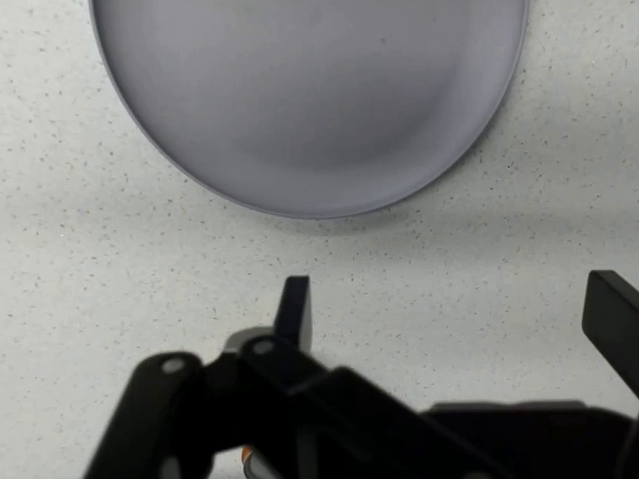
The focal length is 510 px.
Input: I'm wondering how far the spot at (576, 103) is from the grey plate at (317, 96). (Unit: cm)
Output: approximately 19.0 cm
Input: Which is at less depth: the grey plate at (317, 96) or the spot at (473, 223)?
Output: the grey plate at (317, 96)
Input: please estimate depth for the spot at (593, 122)
(Unit: cm)
Output: approximately 36.9 cm
Input: In terms of distance from the camera, does the spot at (576, 103) exceed the spot at (18, 325)? (Y/N)
Output: N
